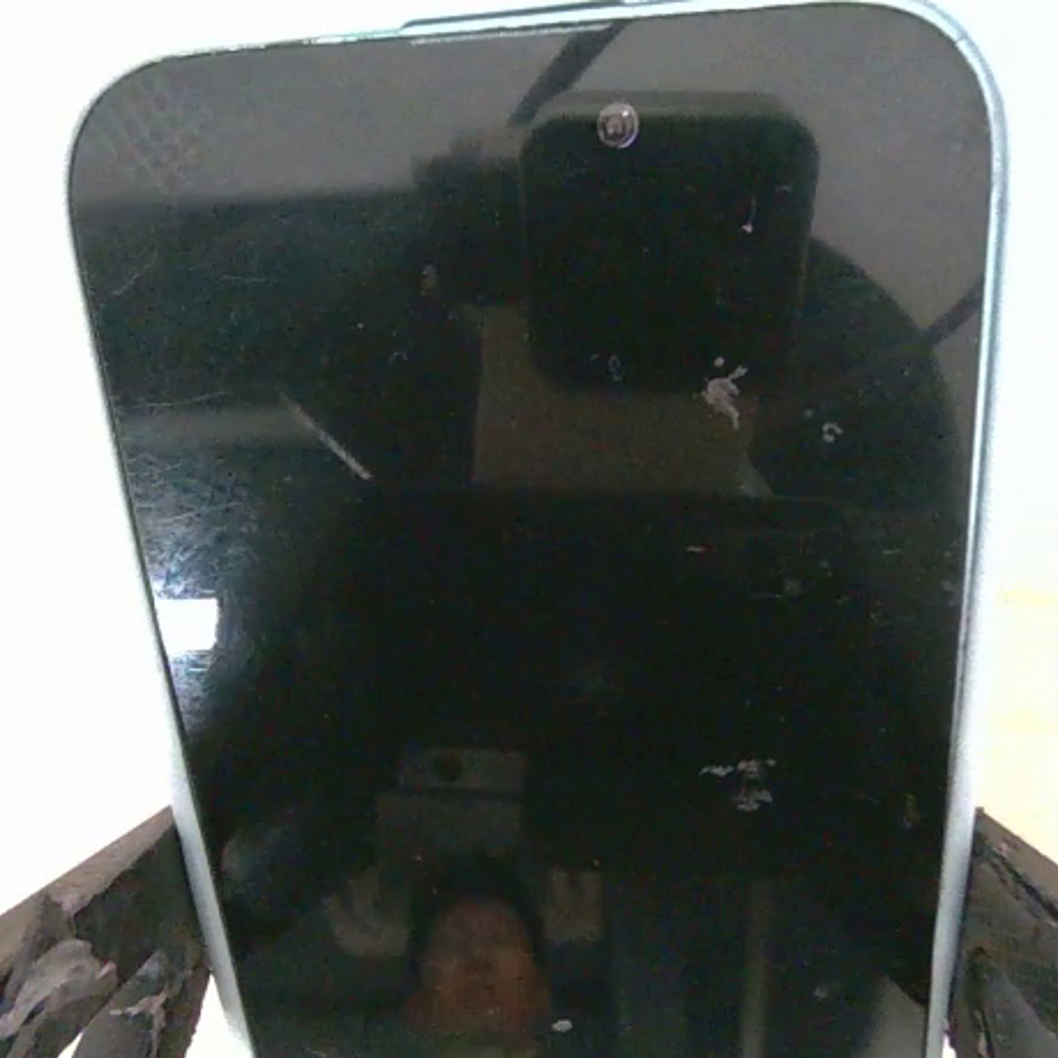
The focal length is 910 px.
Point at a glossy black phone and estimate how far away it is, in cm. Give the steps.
Pixel: (540, 358)
Endpoints: (141, 555), (969, 555)
Apparent span = 969 - 141 = 828 px
Physical span ≈ 7.0 cm
Depth = focal length × physical span / apparent span = 910 × 7.0 / 828 = 7.7 cm
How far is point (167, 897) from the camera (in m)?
0.082
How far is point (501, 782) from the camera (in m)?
0.081
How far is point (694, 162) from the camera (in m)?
0.068
